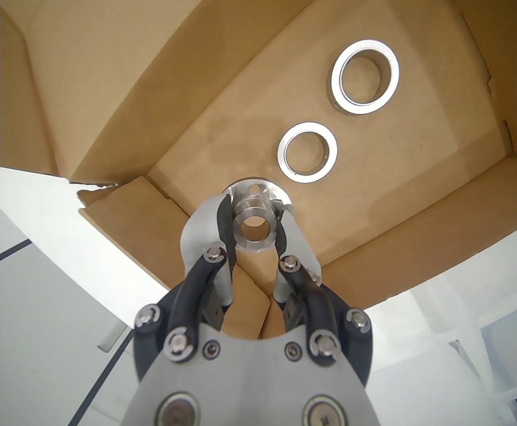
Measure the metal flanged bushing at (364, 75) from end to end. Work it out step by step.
Real size ≈ 5.0 cm
Edge pixels: (352, 113), (376, 40)
Size in pixels = sqrt((376 - 352)^2 + (113 - 40)^2) = 77 px
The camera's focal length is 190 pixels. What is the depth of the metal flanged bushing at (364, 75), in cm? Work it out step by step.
Distance = focal length * real size / size in pixels = 190 * 5.0 / 77 = 12.3 cm
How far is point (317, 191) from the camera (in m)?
0.18
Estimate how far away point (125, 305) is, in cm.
28.9
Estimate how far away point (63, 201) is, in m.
0.23
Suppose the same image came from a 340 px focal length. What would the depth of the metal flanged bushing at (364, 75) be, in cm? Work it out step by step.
Distance = focal length * real size / size in pixels = 340 * 5.0 / 77 = 22.1 cm
